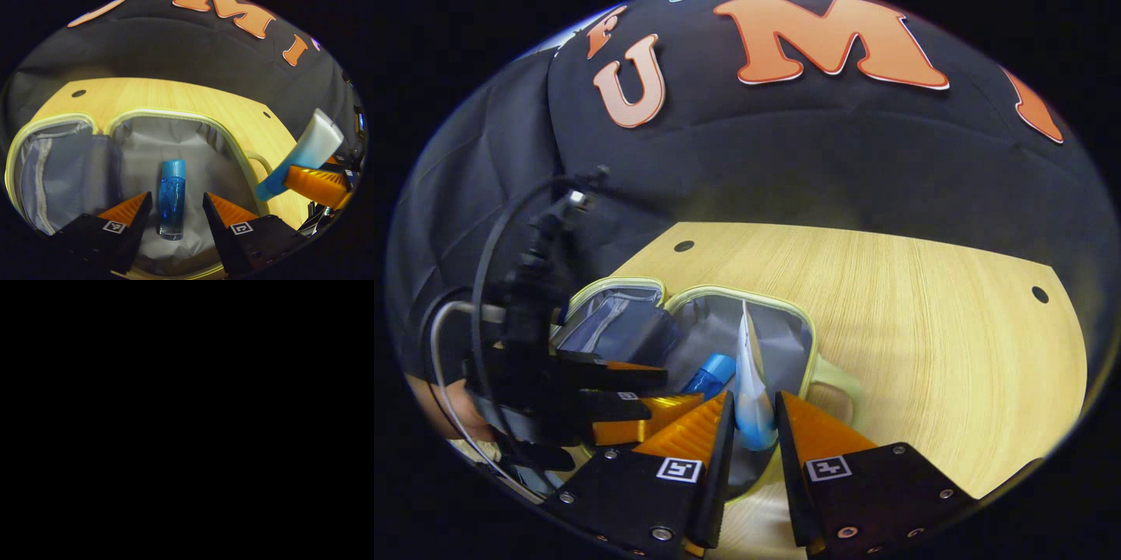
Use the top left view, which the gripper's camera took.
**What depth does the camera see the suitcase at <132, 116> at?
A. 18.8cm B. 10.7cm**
A. 18.8cm

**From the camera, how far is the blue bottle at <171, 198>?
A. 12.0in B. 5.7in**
B. 5.7in

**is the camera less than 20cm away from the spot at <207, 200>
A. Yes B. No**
A. Yes

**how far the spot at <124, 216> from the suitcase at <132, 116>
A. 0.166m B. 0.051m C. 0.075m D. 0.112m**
A. 0.166m

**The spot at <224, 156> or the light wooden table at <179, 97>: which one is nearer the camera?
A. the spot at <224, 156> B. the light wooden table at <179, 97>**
A. the spot at <224, 156>

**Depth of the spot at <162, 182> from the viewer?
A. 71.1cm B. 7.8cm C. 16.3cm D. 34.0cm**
C. 16.3cm

